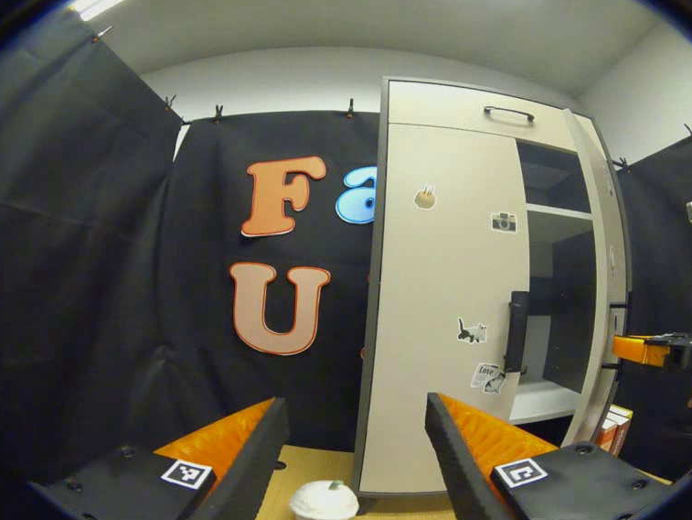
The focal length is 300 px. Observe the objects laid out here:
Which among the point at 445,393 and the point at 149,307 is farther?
the point at 149,307

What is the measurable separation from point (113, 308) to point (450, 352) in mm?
856

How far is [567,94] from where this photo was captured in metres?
1.372

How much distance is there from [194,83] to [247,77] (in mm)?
410

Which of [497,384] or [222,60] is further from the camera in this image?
[222,60]

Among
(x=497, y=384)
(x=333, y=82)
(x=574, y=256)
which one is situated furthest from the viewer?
(x=333, y=82)

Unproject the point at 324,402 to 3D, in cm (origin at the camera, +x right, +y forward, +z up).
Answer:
(-7.4, 84.3, -52.1)

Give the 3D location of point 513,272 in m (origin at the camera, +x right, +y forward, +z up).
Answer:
(0.276, 0.427, -0.022)

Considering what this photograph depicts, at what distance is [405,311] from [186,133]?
1.179 m

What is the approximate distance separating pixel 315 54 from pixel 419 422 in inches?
83.02

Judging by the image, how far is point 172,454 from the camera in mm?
72

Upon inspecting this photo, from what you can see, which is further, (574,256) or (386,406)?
(574,256)

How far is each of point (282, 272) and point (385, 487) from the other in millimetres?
732

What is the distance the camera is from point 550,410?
1.333 ft

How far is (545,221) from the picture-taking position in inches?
20.45

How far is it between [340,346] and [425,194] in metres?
0.601

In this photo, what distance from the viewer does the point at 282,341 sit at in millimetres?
874

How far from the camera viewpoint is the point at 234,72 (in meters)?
1.404

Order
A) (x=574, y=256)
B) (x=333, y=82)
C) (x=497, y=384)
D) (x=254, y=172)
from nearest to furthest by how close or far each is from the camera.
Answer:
(x=497, y=384), (x=574, y=256), (x=254, y=172), (x=333, y=82)

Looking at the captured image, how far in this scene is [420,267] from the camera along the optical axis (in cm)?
44.6

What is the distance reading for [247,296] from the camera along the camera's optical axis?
89.8 cm

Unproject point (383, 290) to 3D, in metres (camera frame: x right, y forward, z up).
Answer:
(0.058, 0.447, -0.054)

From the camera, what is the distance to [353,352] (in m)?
0.858
